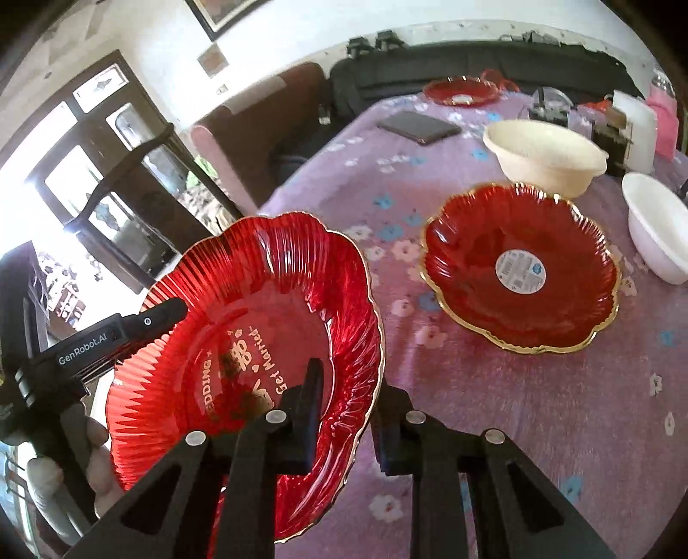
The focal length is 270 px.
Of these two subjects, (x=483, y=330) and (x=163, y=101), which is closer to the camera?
(x=483, y=330)

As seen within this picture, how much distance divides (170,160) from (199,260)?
321.2 cm

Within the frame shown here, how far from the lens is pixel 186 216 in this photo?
2.089ft

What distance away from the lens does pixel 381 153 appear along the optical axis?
339 millimetres

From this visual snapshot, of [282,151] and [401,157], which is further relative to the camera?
[282,151]

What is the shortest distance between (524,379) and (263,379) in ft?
0.542

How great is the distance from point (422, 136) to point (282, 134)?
1181mm

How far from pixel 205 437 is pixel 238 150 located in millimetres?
1314

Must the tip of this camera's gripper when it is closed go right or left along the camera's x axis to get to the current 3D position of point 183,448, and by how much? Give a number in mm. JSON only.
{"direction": "left", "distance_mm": 47}

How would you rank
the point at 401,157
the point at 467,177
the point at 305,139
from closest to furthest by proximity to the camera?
the point at 467,177 → the point at 401,157 → the point at 305,139

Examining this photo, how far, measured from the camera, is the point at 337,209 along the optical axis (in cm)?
28.6

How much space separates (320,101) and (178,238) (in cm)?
127.2

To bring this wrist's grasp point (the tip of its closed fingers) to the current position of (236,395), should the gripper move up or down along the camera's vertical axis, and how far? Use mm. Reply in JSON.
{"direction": "down", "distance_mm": 28}

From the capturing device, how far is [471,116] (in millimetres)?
331

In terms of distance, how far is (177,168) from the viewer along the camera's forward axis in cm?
241.1

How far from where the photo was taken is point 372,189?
28.9 cm

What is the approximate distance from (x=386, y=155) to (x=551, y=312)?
29.8cm

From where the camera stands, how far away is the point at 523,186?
0.576 feet

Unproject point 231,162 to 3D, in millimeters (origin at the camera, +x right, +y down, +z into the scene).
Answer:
(-507, -632, 1053)

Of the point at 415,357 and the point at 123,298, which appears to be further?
the point at 123,298

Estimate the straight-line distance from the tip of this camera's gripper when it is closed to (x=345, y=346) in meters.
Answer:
0.012

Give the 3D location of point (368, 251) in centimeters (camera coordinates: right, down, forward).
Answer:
(2.7, -4.1, 23.7)

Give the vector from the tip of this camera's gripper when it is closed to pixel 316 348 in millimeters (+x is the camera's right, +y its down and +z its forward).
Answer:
(-15, -6, 25)

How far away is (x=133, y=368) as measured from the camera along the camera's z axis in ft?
0.480

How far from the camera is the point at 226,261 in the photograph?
0.186 m

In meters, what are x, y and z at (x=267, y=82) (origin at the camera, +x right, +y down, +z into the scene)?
(-0.392, -1.165, 1.043)

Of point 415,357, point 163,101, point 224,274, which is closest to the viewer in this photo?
point 415,357
